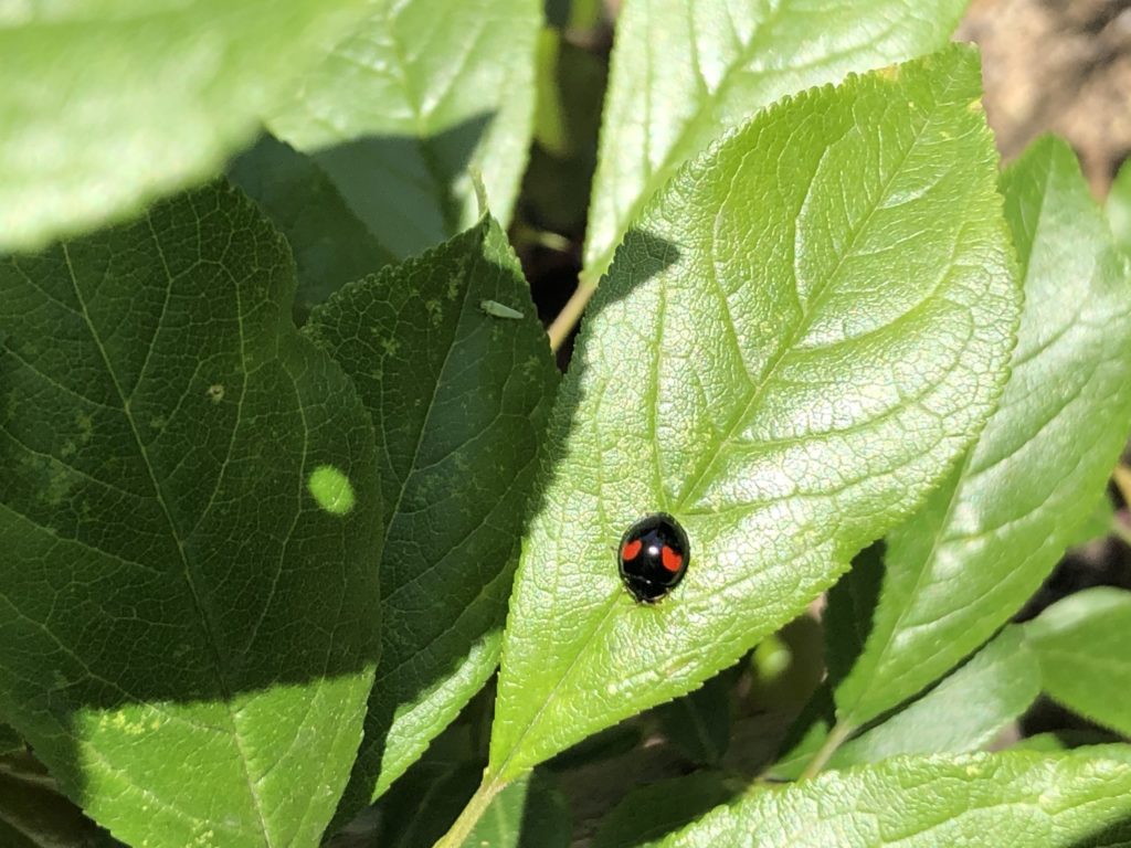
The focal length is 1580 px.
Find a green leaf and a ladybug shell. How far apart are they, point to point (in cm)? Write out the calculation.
Green leaf: at (754, 391), depth ≈ 8.1 cm
Ladybug shell: at (653, 557), depth ≈ 8.1 cm
Gap in the image plane ≈ 1.0 cm
Depth gap = 8.1 − 8.1 = 0.0 cm
Total distance = √(gap in the image plane² + depth gap²) = √(1.0² + 0.0²) = 1.0 cm
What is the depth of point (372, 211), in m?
0.109
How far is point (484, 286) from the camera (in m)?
0.083
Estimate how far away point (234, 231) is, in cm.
7.1
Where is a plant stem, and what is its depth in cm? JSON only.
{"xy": [570, 315], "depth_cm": 10.7}
